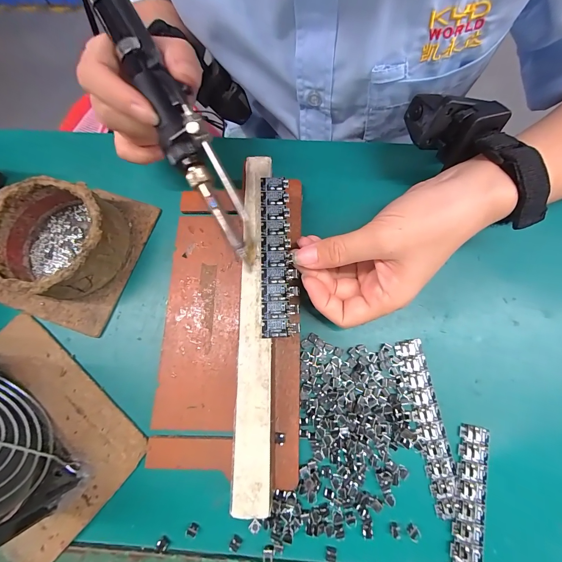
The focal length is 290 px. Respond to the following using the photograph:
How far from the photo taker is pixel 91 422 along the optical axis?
0.220 m

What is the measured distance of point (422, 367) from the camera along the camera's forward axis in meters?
0.205

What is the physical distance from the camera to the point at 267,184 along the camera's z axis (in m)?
0.202

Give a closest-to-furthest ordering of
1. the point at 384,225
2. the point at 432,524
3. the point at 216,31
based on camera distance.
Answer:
the point at 384,225 → the point at 432,524 → the point at 216,31

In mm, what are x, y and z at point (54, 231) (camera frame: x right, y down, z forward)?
(-181, -41, 249)

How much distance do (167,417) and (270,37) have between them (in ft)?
0.931

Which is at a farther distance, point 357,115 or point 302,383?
point 357,115

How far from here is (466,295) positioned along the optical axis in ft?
0.698

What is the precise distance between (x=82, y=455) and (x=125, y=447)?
0.028 metres

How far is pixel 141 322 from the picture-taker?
234 mm

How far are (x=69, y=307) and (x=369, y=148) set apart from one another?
11.12 inches

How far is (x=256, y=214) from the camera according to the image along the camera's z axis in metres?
0.200

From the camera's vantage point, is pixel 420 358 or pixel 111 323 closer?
pixel 420 358

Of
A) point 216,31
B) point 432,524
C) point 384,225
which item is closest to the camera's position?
point 384,225

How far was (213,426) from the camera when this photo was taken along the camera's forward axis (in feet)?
0.681

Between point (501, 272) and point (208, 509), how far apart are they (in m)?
0.265

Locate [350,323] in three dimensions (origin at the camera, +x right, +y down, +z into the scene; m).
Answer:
(0.046, 0.027, 0.189)

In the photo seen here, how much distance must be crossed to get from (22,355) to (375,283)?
25.8 cm

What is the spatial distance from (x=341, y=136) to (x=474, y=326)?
200mm

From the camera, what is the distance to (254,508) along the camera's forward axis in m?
0.167

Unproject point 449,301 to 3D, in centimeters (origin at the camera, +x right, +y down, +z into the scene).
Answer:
(12.9, 1.5, 21.3)

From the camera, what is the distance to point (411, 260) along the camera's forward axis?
164mm
